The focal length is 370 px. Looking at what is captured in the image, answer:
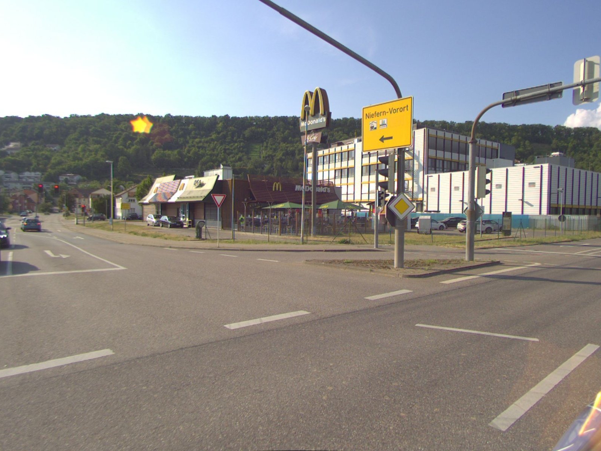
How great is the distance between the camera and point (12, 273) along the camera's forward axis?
1076cm

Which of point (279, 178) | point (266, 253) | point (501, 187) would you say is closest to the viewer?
point (266, 253)

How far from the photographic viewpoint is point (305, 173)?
2236cm

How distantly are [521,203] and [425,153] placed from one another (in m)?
20.2

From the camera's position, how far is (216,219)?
139ft

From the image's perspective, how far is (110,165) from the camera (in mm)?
44062

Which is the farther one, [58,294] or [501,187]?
[501,187]

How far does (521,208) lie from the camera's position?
187 feet

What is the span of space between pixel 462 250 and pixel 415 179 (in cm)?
5737

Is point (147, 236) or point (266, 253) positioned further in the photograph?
point (147, 236)

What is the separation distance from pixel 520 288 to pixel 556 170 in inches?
2246

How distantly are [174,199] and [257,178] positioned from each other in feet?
39.9

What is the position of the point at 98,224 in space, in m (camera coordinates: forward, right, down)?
(58.20, -31.63, -0.17)

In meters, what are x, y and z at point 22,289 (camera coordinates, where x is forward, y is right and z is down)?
(8.22, -6.12, 1.35)

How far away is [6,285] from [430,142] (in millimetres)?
73113

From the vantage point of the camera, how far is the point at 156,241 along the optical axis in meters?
26.0

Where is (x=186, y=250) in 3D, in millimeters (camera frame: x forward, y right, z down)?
(20171, -6170, 1314)

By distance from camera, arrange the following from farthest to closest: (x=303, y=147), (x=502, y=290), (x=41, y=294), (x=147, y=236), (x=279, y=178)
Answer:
(x=279, y=178) → (x=147, y=236) → (x=303, y=147) → (x=502, y=290) → (x=41, y=294)

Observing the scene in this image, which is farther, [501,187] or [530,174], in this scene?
[501,187]

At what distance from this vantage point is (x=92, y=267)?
484 inches

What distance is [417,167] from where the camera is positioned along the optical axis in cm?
7296

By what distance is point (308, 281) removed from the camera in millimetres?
9221

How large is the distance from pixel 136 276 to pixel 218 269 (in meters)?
2.49
